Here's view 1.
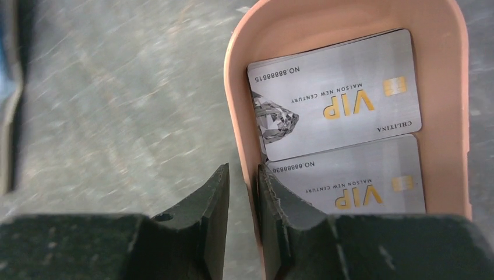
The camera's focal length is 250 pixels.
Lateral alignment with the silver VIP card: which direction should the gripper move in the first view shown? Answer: Right
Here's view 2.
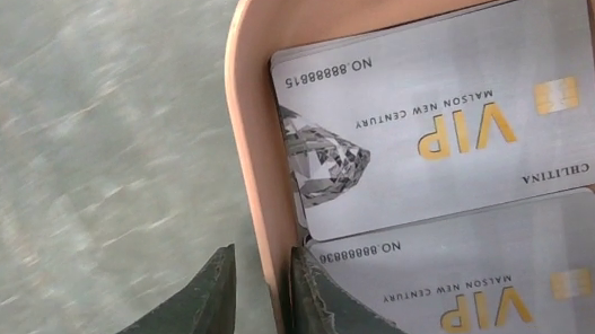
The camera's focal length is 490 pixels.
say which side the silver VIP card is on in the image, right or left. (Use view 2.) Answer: Right
